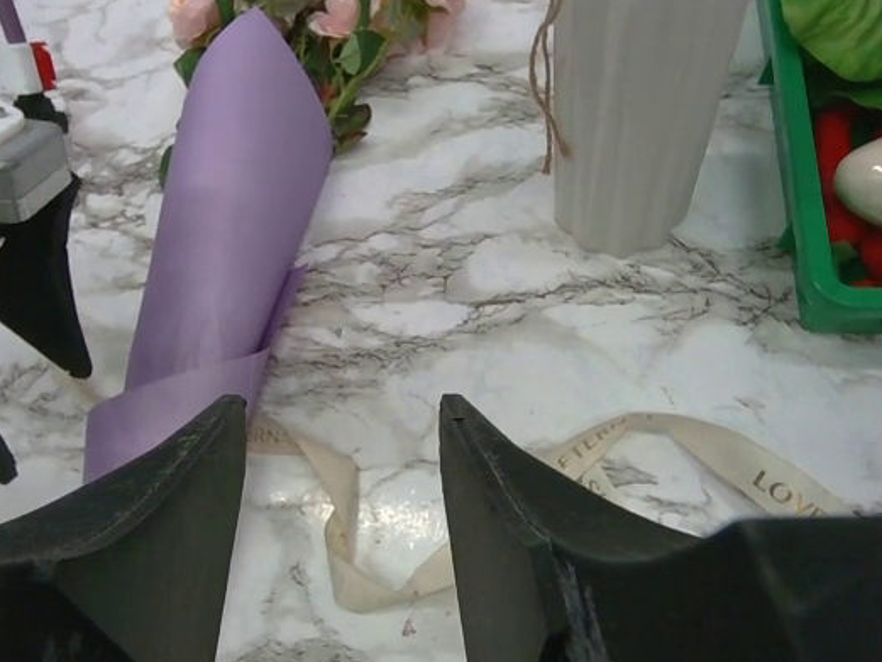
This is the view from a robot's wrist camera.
Shove the whitish vase at pixel (642, 66) toward the cream ribbon at pixel (358, 586): does it go right or left in this picture? Answer in JSON.
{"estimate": "left"}
Suppose the whitish vase at pixel (642, 66) is pushed on its right side, camera view. Does it slide toward the cream ribbon at pixel (358, 586)? Answer in JSON.
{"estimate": "yes"}
